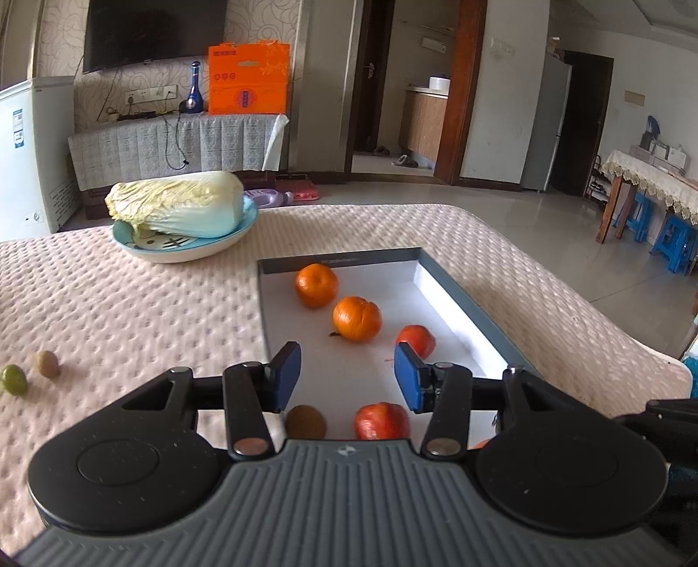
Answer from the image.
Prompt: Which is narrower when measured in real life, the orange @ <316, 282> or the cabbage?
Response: orange

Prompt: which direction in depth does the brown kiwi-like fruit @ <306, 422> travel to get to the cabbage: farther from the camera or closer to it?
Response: farther

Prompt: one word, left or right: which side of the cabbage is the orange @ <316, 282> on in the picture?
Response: right

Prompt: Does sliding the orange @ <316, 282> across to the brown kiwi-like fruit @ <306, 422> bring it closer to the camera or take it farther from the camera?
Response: closer

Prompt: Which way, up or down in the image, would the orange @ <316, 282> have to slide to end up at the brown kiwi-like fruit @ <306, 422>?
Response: down

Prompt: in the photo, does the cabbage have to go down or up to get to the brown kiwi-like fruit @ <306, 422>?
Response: down

